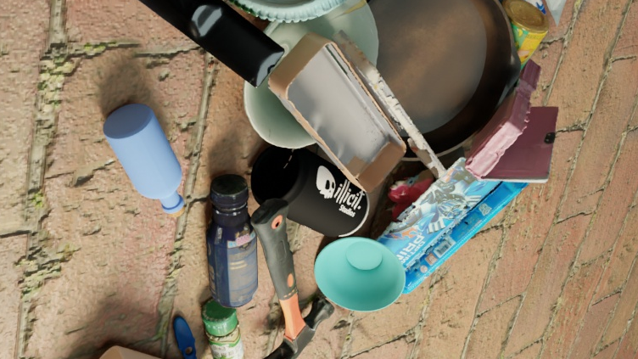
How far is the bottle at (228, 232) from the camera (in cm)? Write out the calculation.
Opposite edges: (228, 173), (235, 308)
Physical size ≈ 15.0 cm
Size in pixels = √((235 - 228)² + (308 - 173)²) = 135 px
Focal length ≈ 780 px
Distance = focal length × physical size / size in pixels = 780 × 15.0 / 135 = 86.7 cm
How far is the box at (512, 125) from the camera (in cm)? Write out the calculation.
Opposite edges: (528, 60), (528, 182)
Physical size ≈ 16.2 cm
Size in pixels = 182 - 60 = 122 px
Distance = focal length × physical size / size in pixels = 780 × 16.2 / 122 = 103.6 cm
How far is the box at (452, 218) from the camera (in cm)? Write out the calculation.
Opposite edges: (403, 293), (522, 183)
Physical size ≈ 22.6 cm
Size in pixels = √((522 - 403)² + (293 - 183)²) = 162 px
Distance = focal length × physical size / size in pixels = 780 × 22.6 / 162 = 108.8 cm
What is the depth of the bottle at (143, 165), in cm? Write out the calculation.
Opposite edges: (120, 106), (174, 214)
Physical size ≈ 11.6 cm
Size in pixels = √((174 - 120)² + (214 - 106)²) = 121 px
Distance = focal length × physical size / size in pixels = 780 × 11.6 / 121 = 74.8 cm
